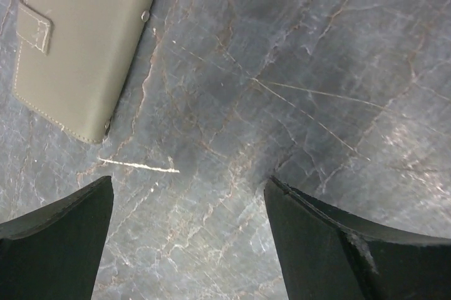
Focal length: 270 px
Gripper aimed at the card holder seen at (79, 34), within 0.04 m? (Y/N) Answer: N.
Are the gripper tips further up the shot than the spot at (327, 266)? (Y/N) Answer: Y.
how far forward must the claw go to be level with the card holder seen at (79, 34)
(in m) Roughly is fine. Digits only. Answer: 0.07
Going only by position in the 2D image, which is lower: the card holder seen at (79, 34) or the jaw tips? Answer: The jaw tips.
